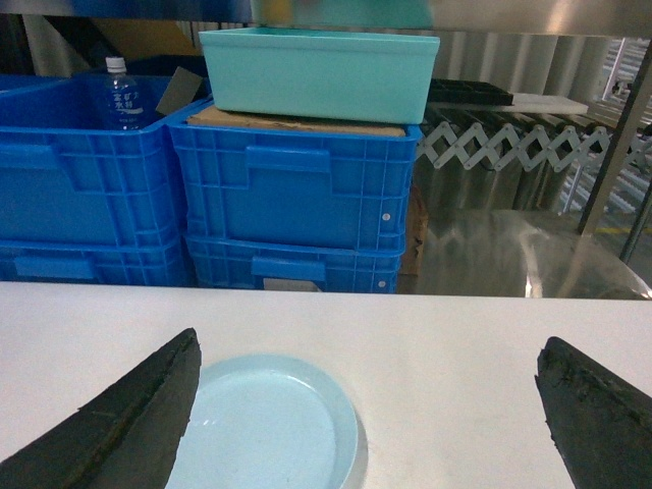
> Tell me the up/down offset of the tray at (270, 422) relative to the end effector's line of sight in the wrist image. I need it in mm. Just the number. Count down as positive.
254
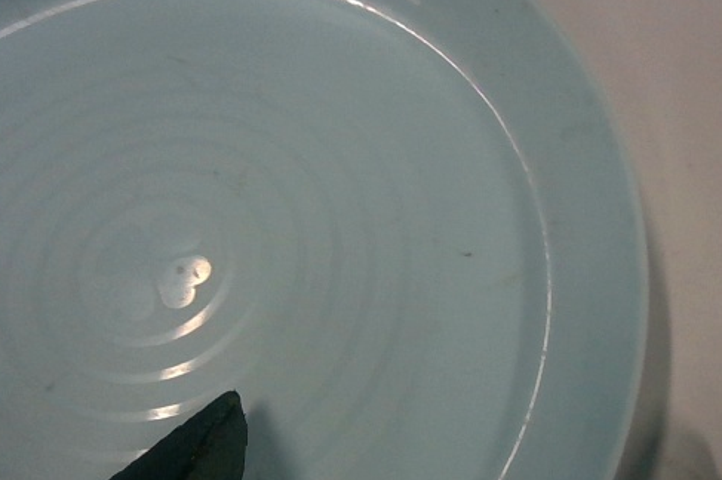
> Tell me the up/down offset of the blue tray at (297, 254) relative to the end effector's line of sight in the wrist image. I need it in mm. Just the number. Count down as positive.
-15
